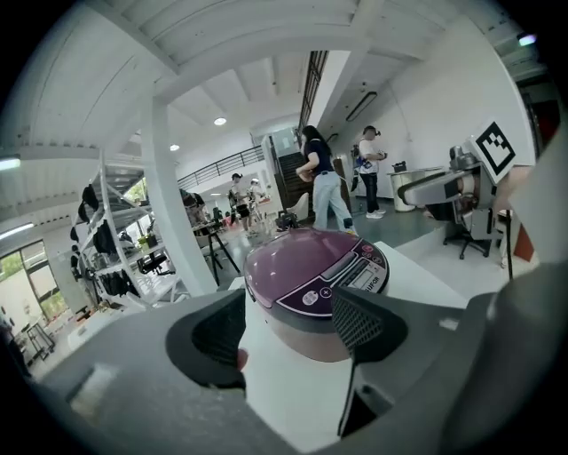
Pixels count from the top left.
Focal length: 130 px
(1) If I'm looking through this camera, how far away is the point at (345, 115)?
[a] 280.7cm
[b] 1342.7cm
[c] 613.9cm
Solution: a
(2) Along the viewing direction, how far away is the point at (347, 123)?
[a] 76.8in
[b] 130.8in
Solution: b
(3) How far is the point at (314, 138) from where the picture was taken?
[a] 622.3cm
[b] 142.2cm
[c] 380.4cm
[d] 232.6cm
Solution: b
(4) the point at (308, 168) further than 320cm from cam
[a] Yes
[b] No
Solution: b
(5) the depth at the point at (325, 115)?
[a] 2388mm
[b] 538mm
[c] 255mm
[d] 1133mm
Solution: a
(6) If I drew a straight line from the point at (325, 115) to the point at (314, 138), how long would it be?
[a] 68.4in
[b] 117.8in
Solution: a
